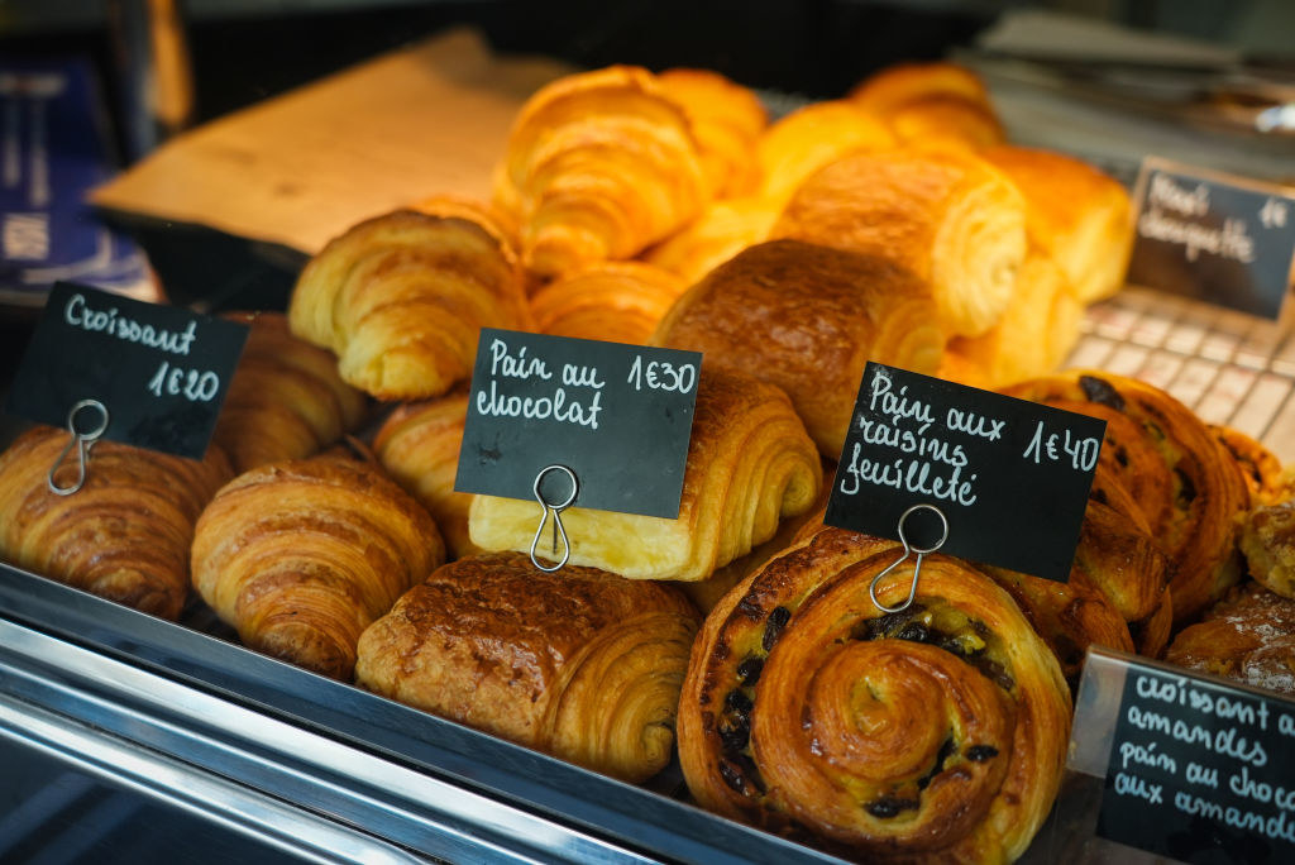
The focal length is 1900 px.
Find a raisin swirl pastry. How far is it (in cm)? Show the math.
Position in the image: (1165, 477)
Edge pixels: (1084, 371), (1237, 581)
Span in the image = sqrt((1237 - 1084)**2 + (581 - 371)**2) = 260 px
Actual span ~ 8.6 cm
Depth = focal length * actual span / span in the image = 1900 * 8.6 / 260 = 62.8 cm
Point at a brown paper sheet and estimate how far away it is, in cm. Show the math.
Position in the image: (339, 147)
Edge pixels: (99, 205), (569, 68)
Span in the image = sqrt((569 - 99)**2 + (205 - 68)**2) = 490 px
Actual span ~ 26.3 cm
Depth = focal length * actual span / span in the image = 1900 * 26.3 / 490 = 102.0 cm
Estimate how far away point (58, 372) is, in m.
0.66
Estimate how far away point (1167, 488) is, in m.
0.62
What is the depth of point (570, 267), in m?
0.77
